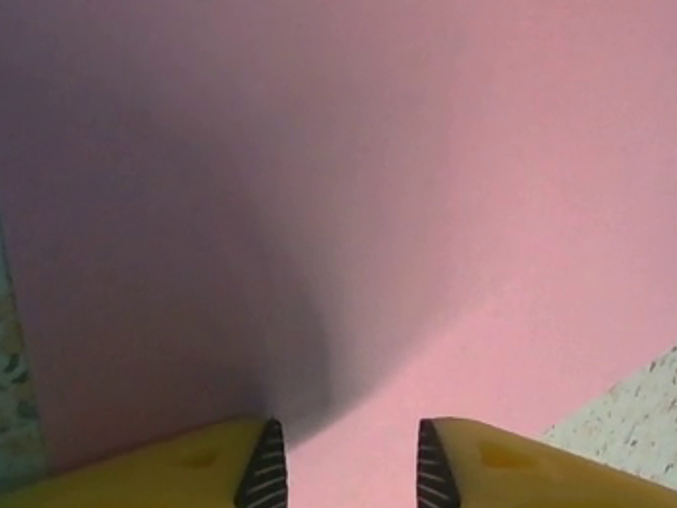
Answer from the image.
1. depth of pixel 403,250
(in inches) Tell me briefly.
Pixel 403,250 sits 3.9 in from the camera.
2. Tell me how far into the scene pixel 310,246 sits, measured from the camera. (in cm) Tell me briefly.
Seen from the camera, pixel 310,246 lies at a depth of 8.9 cm.
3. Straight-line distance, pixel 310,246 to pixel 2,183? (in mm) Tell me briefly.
The segment joining pixel 310,246 and pixel 2,183 has a length of 36 mm.
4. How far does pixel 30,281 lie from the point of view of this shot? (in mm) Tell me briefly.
The distance between the lens and pixel 30,281 is 70 mm.
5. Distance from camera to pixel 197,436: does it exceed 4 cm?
Yes
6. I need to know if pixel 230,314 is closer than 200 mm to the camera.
Yes
